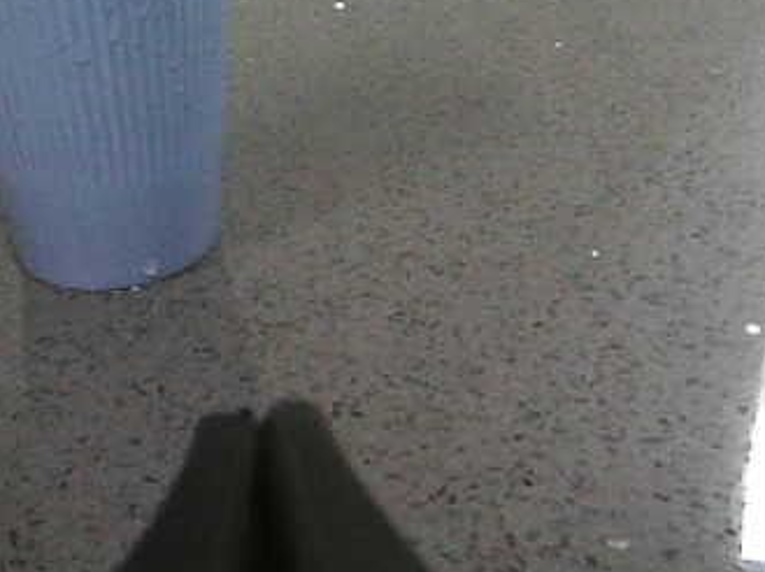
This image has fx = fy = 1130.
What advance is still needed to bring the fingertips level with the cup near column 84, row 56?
approximately 0.157 m
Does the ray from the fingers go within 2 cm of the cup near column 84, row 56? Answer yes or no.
no
